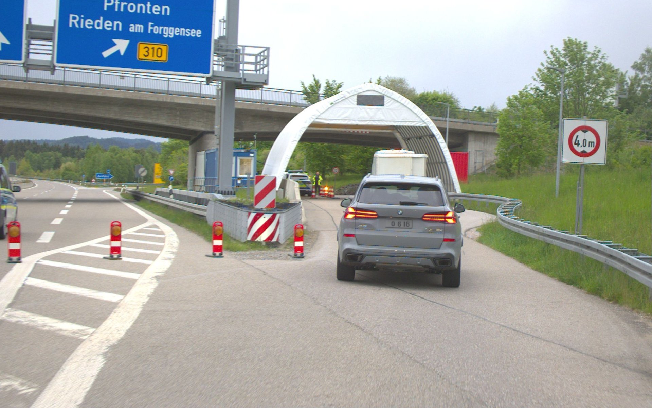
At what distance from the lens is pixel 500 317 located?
48.3 ft

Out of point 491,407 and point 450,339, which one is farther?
point 450,339

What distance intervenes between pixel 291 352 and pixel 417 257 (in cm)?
713

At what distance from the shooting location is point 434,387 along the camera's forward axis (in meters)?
8.73

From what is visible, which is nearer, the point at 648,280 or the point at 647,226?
the point at 648,280

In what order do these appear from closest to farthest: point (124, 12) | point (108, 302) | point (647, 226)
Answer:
point (108, 302) → point (647, 226) → point (124, 12)

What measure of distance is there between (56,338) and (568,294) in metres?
9.54

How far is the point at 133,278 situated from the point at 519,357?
848 cm

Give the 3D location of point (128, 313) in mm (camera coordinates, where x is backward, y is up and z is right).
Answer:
(-13313, -1292, -2234)

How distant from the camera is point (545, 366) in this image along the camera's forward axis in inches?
411

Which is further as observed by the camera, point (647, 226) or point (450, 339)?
point (647, 226)

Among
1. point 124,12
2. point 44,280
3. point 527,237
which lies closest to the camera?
point 44,280

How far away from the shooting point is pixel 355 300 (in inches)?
615

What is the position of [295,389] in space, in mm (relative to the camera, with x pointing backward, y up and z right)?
(-8547, -1384, -207)

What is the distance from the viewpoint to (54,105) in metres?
76.8

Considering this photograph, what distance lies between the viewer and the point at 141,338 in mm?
11232

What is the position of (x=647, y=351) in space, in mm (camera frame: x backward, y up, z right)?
(-11993, -1554, 3331)

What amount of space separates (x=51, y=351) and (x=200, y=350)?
1316 millimetres

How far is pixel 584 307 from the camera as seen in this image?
16384mm

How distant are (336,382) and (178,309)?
5237 millimetres

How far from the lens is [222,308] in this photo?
13867 millimetres

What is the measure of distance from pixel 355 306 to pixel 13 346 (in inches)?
211

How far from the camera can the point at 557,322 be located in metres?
14.3
